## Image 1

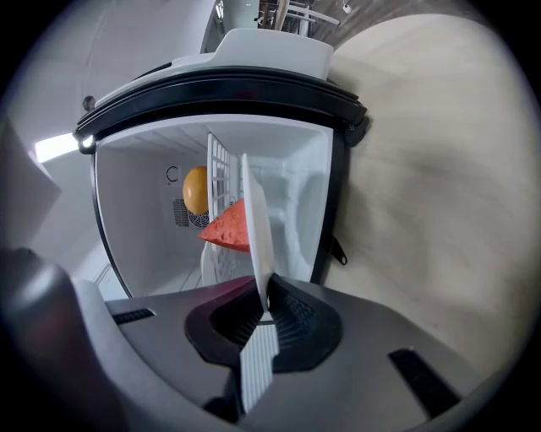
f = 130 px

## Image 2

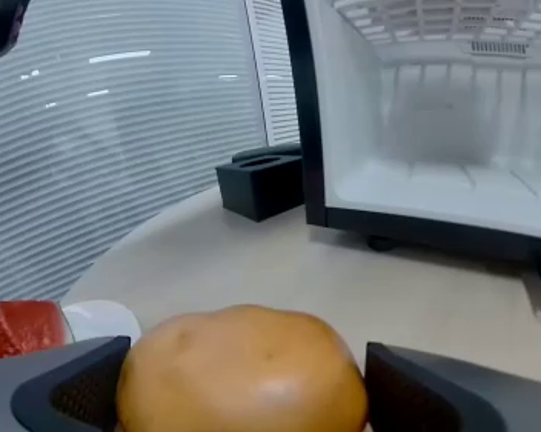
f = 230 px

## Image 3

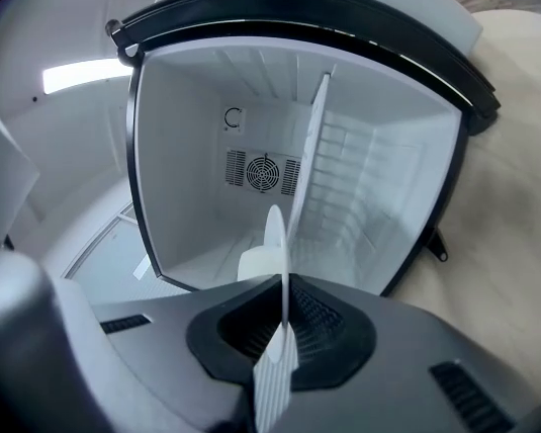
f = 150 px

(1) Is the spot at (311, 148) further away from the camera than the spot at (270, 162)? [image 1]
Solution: No.
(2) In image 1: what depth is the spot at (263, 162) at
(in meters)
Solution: Depth: 0.349 m.
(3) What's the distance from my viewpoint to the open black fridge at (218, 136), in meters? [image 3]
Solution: 0.343 m, roughly.
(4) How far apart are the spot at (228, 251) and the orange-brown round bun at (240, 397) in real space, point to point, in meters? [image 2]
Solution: Roughly 0.211 m in a straight line.
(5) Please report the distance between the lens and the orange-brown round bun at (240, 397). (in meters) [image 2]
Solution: About 0.059 m from the camera.
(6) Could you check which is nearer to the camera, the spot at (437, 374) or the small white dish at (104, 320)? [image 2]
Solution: The spot at (437, 374), I think.
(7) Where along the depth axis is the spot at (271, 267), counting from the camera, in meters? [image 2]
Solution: Close to 0.222 m.
